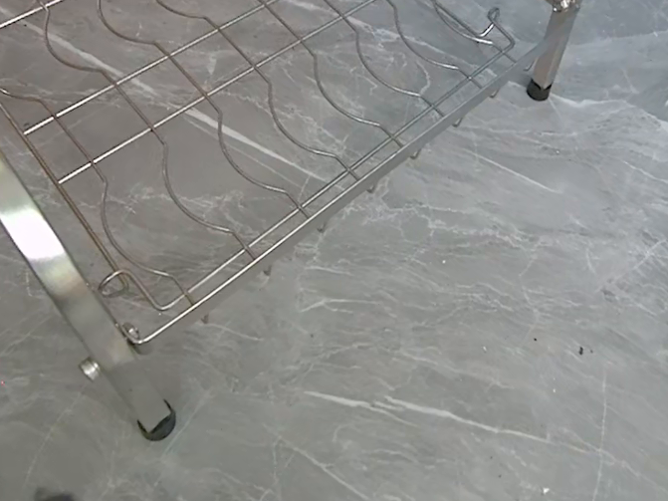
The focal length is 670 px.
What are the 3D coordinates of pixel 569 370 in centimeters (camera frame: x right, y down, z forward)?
(12.8, 5.9, 35.9)

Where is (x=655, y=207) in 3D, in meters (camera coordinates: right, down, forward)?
(0.208, -0.026, 0.410)

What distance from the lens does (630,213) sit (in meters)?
0.408

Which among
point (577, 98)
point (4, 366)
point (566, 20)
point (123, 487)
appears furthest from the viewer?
point (577, 98)

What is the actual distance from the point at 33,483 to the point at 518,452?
223 millimetres

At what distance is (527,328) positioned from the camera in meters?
0.371

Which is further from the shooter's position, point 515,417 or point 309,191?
point 309,191

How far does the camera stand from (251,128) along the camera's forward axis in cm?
43.0

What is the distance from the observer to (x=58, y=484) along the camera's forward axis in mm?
333

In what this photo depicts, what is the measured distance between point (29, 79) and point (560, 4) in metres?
0.337

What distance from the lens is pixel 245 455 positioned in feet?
1.108

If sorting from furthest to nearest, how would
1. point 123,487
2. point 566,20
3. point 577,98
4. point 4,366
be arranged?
point 577,98 → point 566,20 → point 4,366 → point 123,487

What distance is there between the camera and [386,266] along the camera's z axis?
0.387 meters

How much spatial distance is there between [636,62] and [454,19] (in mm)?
142

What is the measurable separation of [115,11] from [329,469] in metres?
0.327

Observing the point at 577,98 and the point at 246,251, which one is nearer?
the point at 246,251

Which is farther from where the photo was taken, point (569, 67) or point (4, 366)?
point (569, 67)

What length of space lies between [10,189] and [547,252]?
0.284 m

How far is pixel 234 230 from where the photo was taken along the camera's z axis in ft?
1.298

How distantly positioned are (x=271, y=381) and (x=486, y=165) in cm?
18.3

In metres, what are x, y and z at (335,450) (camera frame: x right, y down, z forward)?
(0.003, 0.087, 0.339)

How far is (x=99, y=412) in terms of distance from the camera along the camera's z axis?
1.140ft

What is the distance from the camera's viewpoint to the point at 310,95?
44.5 centimetres
